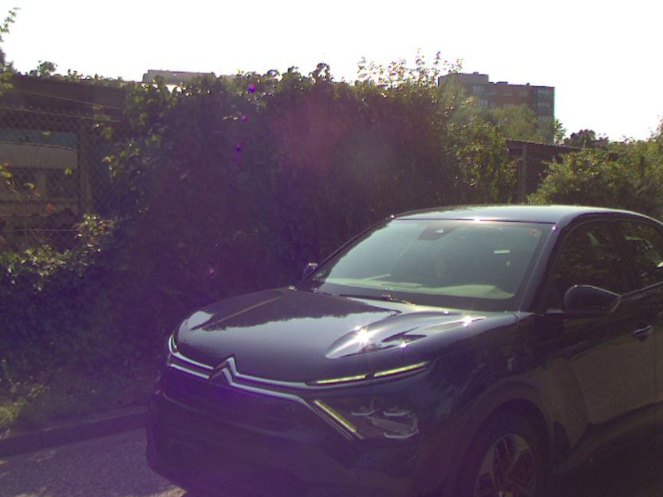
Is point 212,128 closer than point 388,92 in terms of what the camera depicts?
Yes

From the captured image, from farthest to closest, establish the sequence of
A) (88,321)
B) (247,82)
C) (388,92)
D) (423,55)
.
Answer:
(423,55), (388,92), (247,82), (88,321)

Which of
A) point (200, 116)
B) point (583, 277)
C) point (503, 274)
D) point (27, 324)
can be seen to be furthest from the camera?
point (200, 116)

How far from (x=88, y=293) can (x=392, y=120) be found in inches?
159

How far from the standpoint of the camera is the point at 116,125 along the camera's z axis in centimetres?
663

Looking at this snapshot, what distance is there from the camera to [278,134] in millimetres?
7528

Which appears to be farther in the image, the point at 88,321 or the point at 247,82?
the point at 247,82

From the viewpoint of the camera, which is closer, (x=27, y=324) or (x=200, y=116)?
(x=27, y=324)

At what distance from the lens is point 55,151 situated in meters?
17.1

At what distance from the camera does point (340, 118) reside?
8111 mm

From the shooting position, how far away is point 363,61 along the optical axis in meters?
9.70

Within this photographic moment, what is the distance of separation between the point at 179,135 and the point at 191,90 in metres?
0.41

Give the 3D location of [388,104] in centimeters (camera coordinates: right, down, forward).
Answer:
(60, -153, 877)

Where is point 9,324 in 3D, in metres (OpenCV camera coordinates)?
(-2.46, 0.57, 5.82)

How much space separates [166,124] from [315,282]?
2.52m

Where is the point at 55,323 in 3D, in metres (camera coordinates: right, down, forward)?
(-2.18, 0.57, 6.06)

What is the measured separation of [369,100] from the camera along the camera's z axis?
27.4 ft

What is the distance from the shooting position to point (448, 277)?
540cm

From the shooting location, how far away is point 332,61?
8.00m

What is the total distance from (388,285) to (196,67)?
355 centimetres

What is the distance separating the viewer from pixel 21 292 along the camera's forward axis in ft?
19.5

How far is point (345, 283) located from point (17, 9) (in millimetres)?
3217

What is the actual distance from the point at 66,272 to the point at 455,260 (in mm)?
3256
